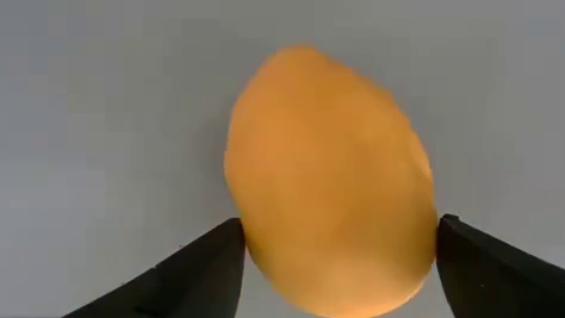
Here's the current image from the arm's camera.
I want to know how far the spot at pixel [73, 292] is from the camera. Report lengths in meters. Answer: 0.133
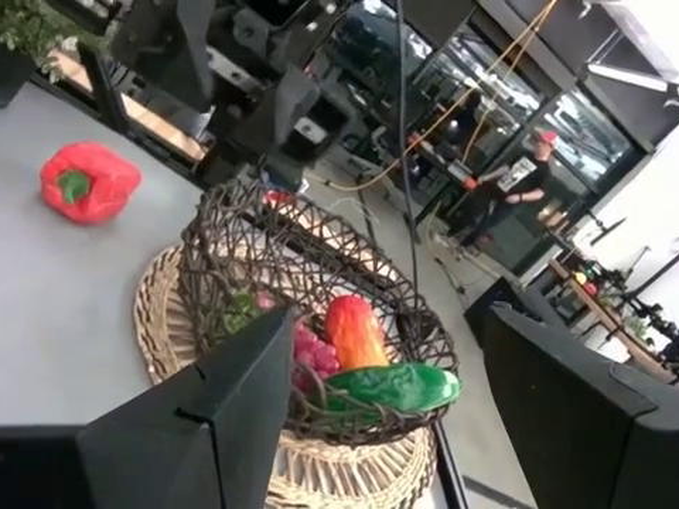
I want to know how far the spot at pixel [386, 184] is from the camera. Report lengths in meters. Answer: 4.348
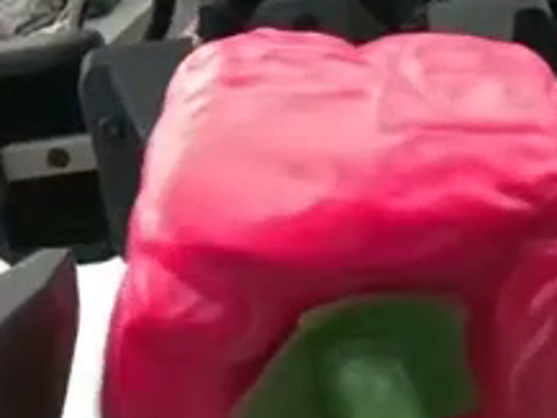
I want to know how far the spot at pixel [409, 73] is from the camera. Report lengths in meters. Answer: 0.104
